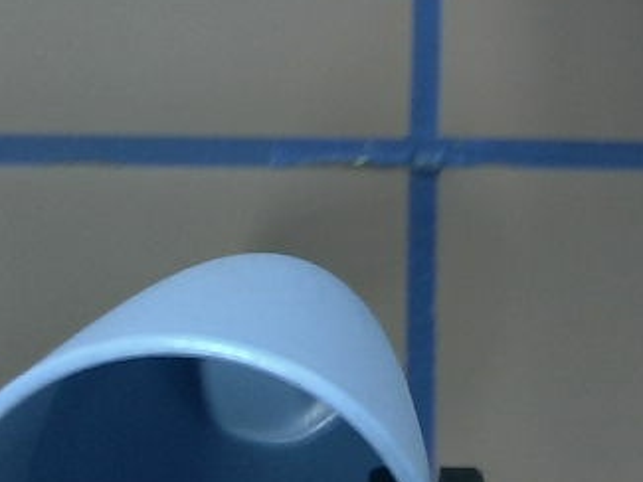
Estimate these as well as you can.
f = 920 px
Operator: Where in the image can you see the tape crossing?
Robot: <428, 151>
